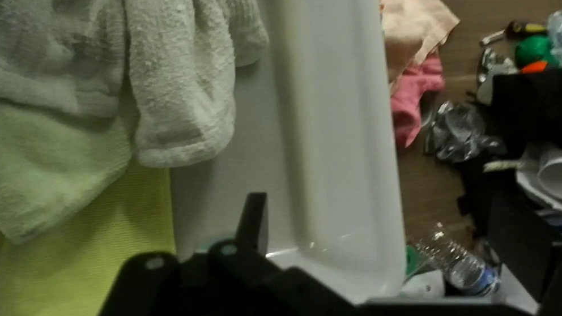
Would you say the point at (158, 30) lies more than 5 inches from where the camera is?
yes
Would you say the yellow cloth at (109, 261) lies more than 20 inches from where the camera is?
no
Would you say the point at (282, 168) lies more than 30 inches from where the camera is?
no
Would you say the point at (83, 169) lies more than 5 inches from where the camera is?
yes
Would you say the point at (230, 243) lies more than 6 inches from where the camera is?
no
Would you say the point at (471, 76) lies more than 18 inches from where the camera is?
yes
